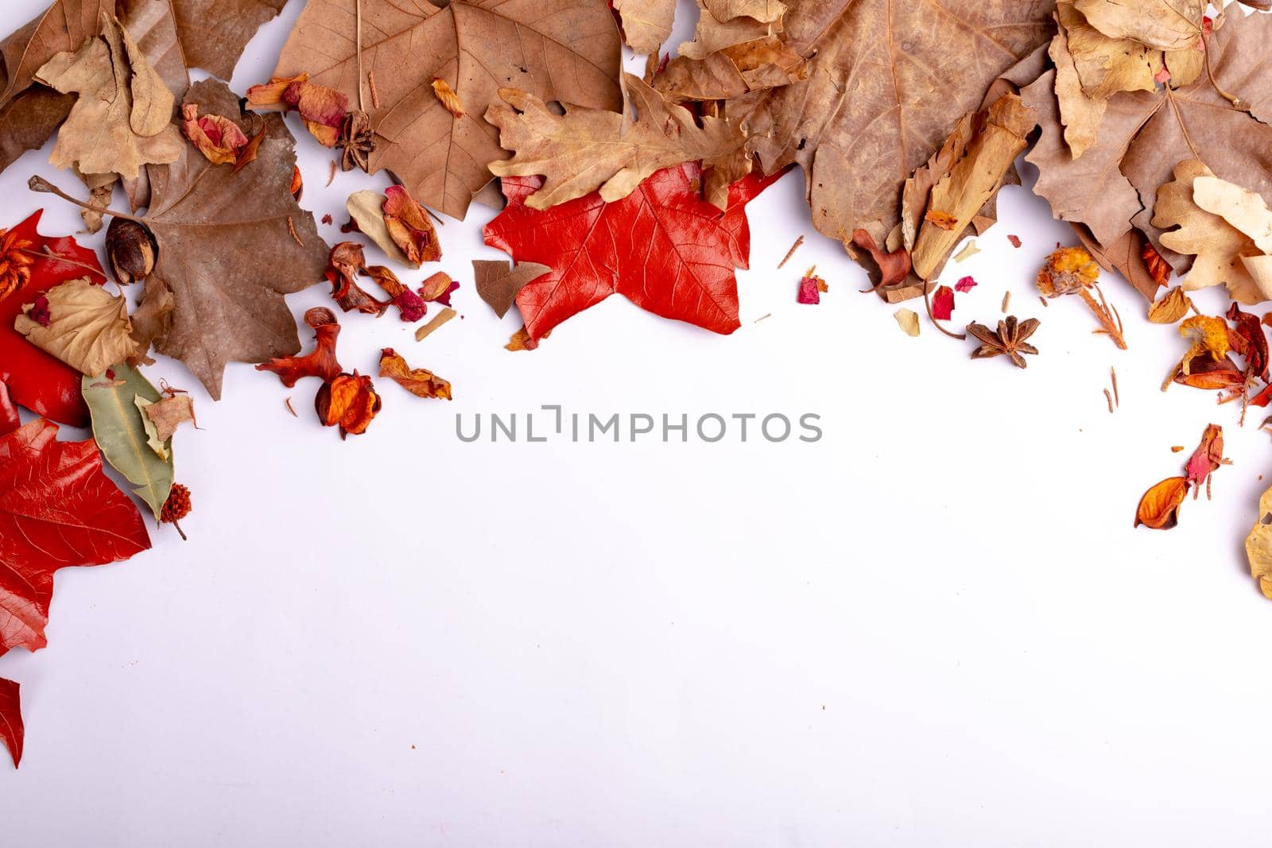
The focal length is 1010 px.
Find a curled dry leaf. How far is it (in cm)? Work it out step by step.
Location: (608, 145)
Opposite edges: (502, 145), (743, 145)
Size in the image = 743 - 502 = 241 px
Actual size ≈ 9.3 cm
Depth = focal length × actual size / size in the image = 1010 × 9.3 / 241 = 39.0 cm
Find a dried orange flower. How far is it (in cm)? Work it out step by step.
Location: (1080, 284)
Opposite edges: (1051, 254), (1125, 349)
Size in the image = √((1125 - 1051)² + (349 - 254)²) = 120 px
Actual size ≈ 4.8 cm
Depth = focal length × actual size / size in the image = 1010 × 4.8 / 120 = 40.4 cm
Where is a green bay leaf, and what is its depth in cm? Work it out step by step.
Location: (129, 432)
Opposite edges: (103, 375), (158, 515)
Size in the image = √((158 - 103)² + (515 - 375)²) = 150 px
Actual size ≈ 5.9 cm
Depth = focal length × actual size / size in the image = 1010 × 5.9 / 150 = 39.7 cm
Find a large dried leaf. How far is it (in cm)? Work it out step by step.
Location: (230, 248)
Opposite edges: (218, 396), (222, 83)
Size in the image = √((222 - 218)² + (396 - 83)²) = 313 px
Actual size ≈ 12.2 cm
Depth = focal length × actual size / size in the image = 1010 × 12.2 / 313 = 39.4 cm
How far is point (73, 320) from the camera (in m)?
0.390
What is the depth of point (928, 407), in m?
0.413
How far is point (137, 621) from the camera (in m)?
0.405
